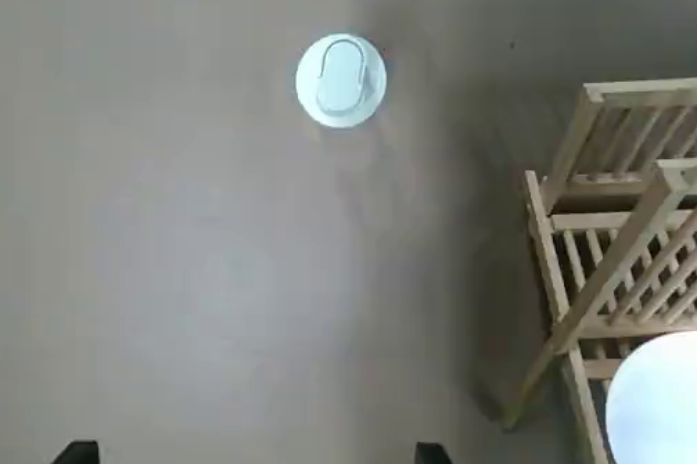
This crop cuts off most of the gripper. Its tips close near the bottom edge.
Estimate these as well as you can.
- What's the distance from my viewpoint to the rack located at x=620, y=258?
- 36.5 cm
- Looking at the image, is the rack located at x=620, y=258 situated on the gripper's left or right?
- Right
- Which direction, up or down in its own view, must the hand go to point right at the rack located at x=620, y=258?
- Up
